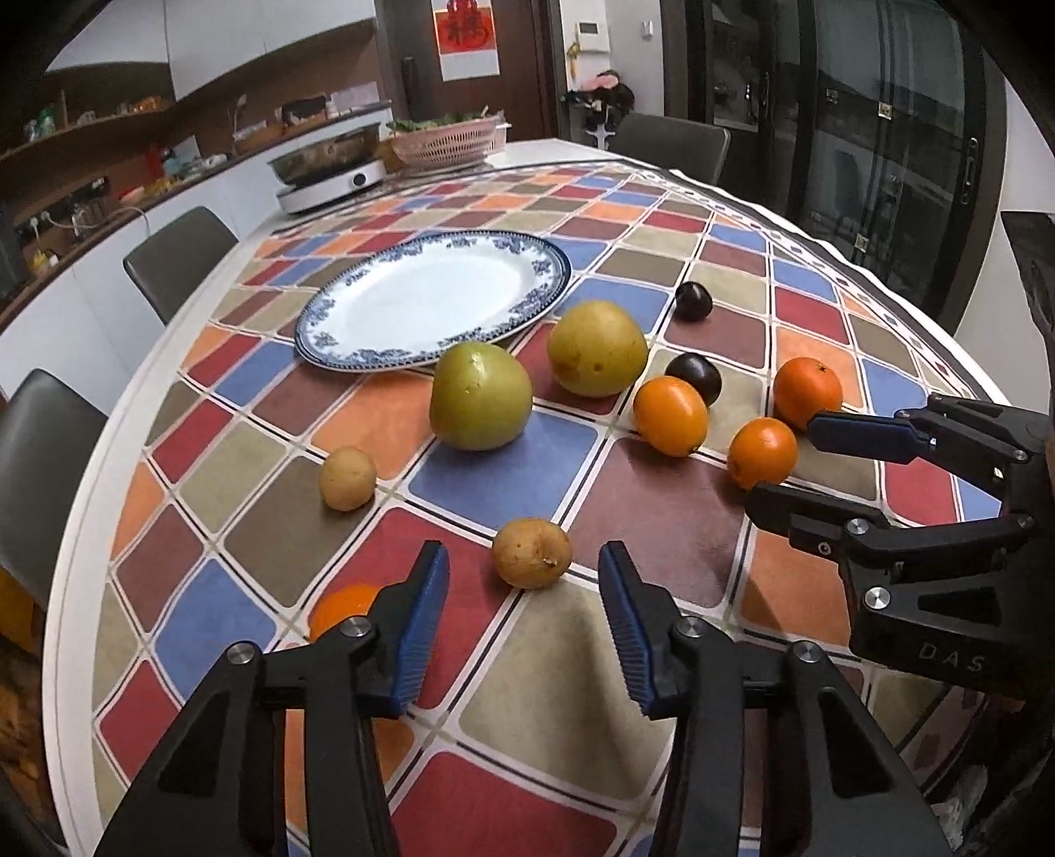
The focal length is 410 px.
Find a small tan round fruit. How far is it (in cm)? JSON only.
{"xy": [531, 552], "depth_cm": 13.0}
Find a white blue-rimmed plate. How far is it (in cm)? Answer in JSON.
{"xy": [432, 300], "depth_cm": 28.7}
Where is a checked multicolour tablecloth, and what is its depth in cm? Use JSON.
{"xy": [660, 502], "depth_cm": 16.2}
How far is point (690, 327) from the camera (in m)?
0.242
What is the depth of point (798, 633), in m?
0.116
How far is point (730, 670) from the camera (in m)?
0.061
